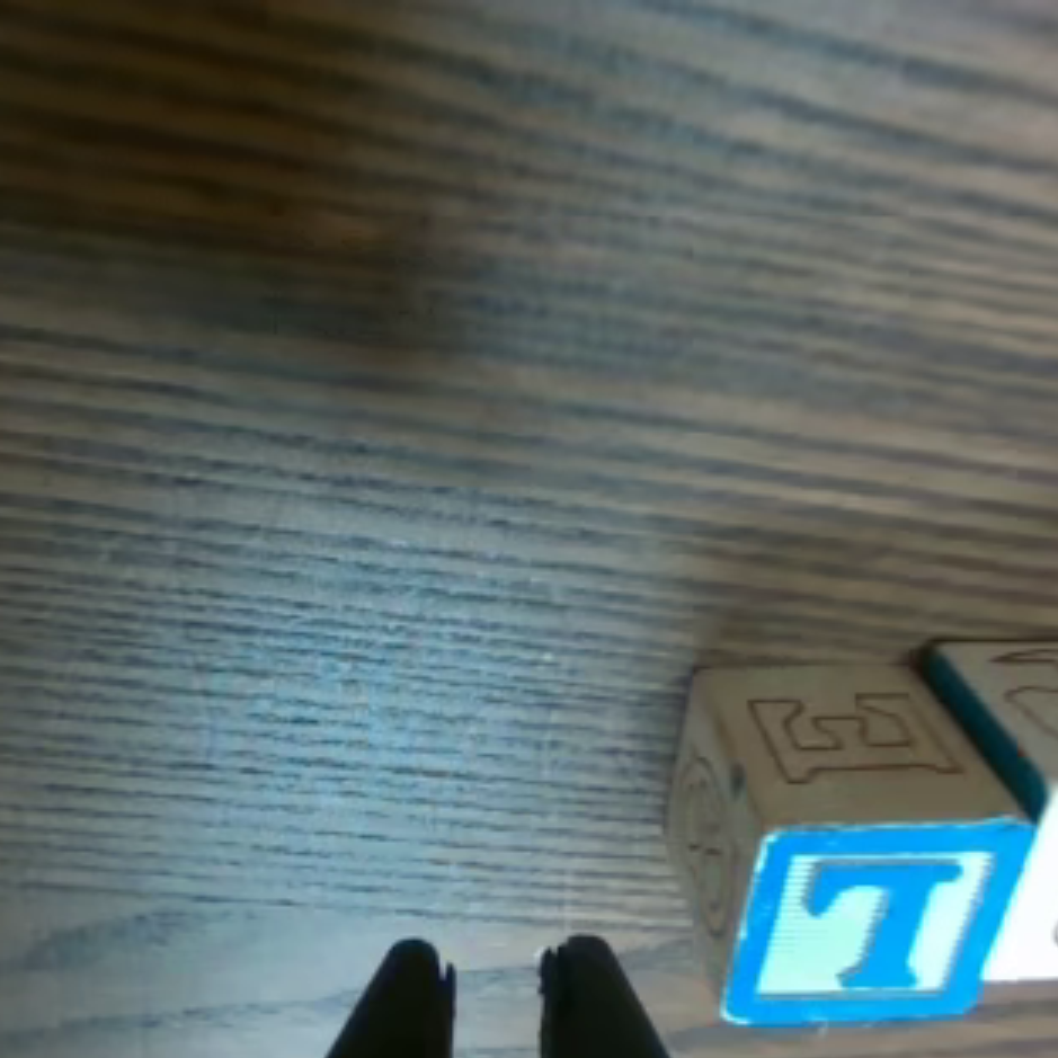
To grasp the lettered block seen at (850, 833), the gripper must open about 4 cm.
